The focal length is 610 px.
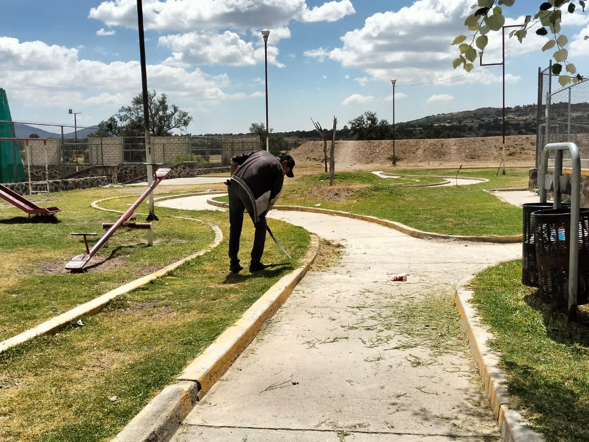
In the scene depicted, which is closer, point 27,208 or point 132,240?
point 132,240

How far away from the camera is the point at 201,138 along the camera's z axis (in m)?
42.3

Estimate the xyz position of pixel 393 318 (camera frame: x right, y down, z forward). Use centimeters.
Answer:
(89, 88, 548)

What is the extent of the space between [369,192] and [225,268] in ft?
35.2

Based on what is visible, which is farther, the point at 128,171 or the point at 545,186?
the point at 128,171

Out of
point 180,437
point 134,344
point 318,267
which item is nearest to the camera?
point 180,437

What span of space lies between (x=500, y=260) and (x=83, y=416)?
20.3 feet

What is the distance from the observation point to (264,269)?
7.60 m

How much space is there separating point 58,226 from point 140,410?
383 inches

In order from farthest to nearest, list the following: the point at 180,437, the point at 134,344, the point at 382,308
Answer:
1. the point at 382,308
2. the point at 134,344
3. the point at 180,437

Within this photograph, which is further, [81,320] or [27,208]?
[27,208]

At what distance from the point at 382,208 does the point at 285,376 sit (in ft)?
37.3

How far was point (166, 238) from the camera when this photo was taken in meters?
10.7

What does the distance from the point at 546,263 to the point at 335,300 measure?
2.21m

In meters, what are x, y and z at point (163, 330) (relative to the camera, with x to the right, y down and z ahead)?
(-1.06, 0.90, 5.04)

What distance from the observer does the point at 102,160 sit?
35.6 meters

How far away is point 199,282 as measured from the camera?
7.00m

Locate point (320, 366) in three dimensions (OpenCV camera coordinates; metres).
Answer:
(0.19, 1.02, 4.29)

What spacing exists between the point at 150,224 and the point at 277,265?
265 cm

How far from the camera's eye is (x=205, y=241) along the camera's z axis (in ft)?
33.6

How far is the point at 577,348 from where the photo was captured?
4.23 m

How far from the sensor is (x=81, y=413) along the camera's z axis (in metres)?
3.40

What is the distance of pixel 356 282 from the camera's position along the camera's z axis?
710 cm
